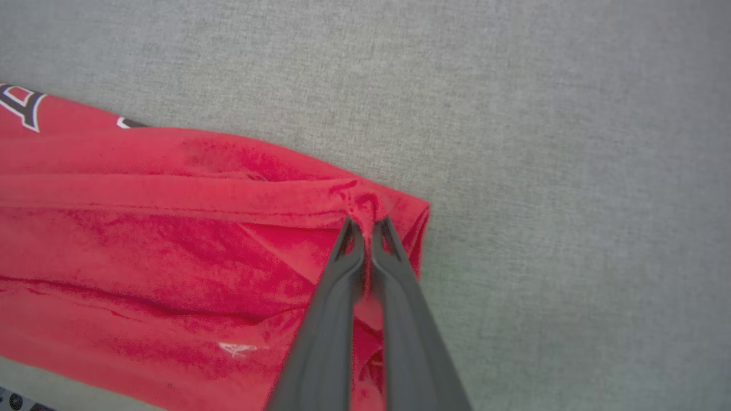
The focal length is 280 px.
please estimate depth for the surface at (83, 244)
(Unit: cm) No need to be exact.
about 15 cm
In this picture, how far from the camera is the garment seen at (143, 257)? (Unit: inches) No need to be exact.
about 6 in
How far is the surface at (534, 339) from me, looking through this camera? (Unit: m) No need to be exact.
about 0.14 m
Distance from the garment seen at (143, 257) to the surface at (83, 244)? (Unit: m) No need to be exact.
about 0.04 m
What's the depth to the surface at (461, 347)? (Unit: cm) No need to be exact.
about 14 cm
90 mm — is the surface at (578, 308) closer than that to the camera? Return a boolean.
false
